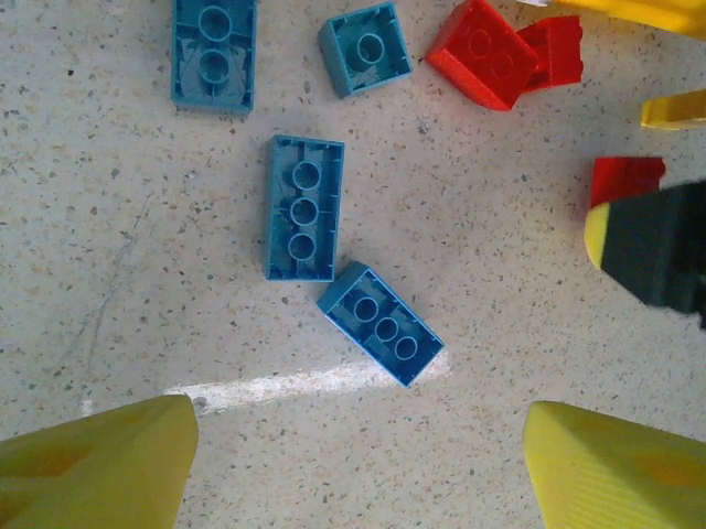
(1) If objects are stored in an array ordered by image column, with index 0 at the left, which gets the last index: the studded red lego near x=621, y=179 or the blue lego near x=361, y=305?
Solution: the studded red lego
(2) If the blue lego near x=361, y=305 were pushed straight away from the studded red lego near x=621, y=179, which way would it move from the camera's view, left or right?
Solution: left
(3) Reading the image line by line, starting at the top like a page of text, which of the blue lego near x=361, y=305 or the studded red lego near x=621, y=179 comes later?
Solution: the blue lego
